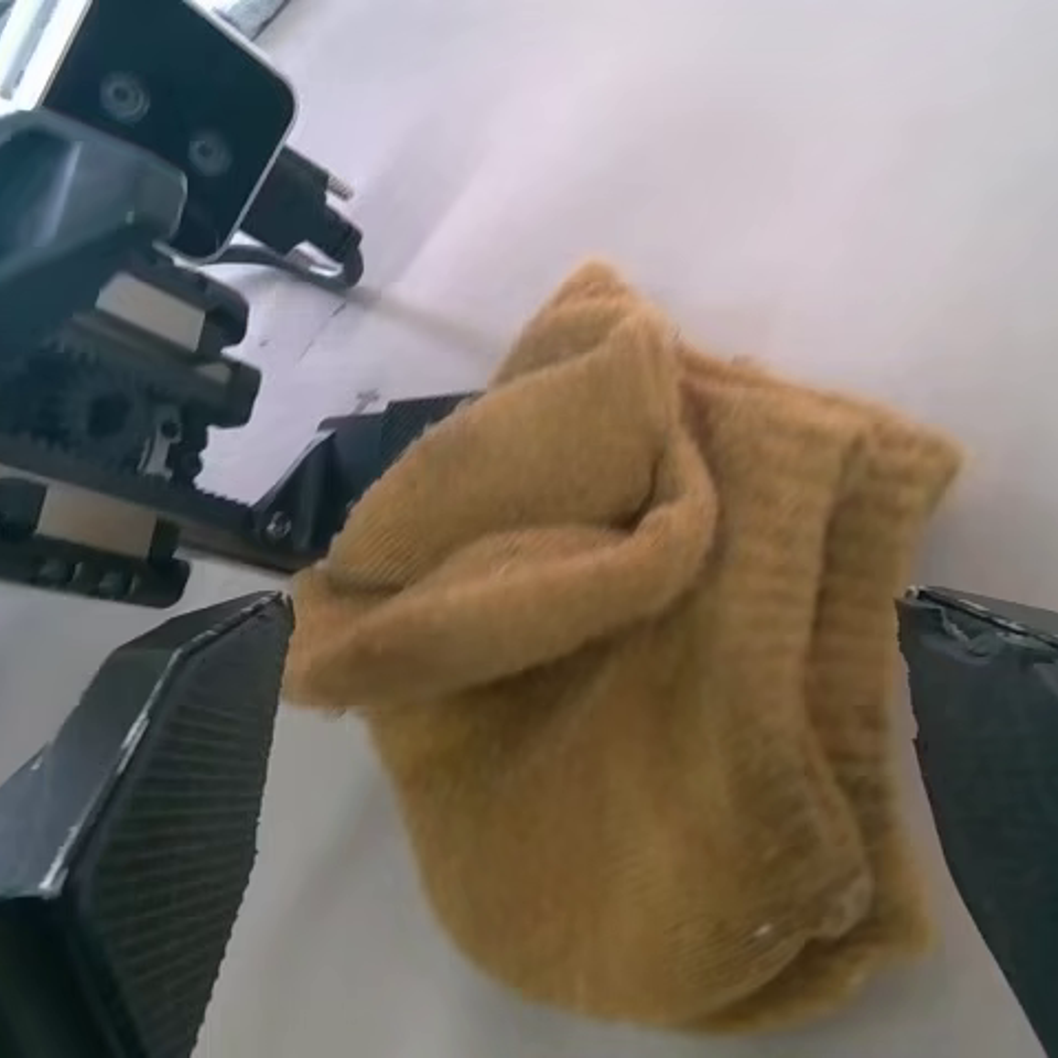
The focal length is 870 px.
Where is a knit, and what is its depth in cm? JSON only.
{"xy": [602, 616], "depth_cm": 11.9}
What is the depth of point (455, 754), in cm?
13.2
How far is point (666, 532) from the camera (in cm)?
11.9
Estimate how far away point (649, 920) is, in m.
0.110
